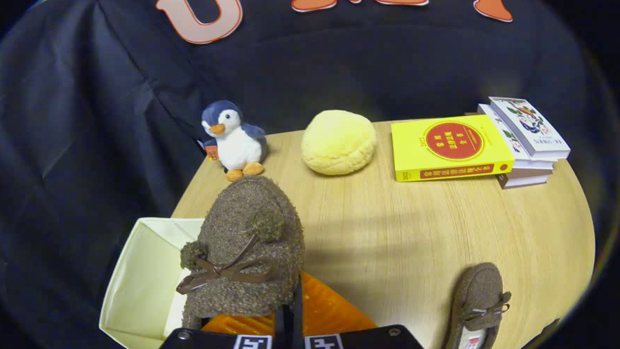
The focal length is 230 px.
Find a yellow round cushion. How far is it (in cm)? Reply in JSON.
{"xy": [338, 141], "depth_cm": 44.6}
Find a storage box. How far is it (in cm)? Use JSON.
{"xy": [142, 284], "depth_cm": 31.3}
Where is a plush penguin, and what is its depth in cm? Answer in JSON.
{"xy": [232, 140], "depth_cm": 55.7}
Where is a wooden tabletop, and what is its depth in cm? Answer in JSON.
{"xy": [395, 235], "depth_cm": 37.2}
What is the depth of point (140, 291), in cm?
30.5
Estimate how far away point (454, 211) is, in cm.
35.3
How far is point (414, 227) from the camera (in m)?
0.367
